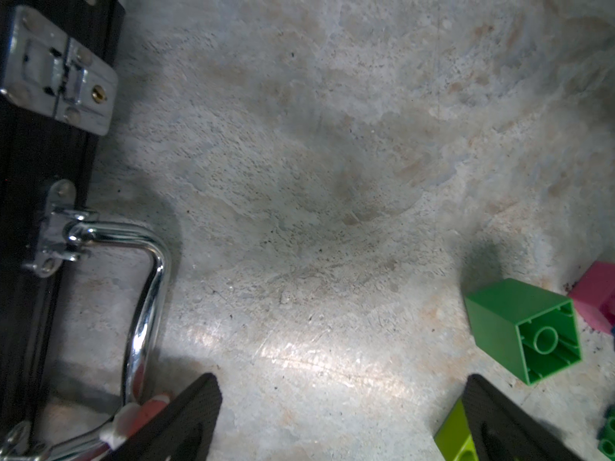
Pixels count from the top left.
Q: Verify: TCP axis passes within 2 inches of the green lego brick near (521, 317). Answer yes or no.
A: no
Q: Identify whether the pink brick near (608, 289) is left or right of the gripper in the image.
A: right
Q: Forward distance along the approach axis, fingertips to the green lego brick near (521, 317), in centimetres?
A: 3.1
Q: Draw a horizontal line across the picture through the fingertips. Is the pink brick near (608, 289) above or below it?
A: above
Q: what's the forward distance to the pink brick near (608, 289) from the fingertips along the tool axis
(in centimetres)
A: 6.4
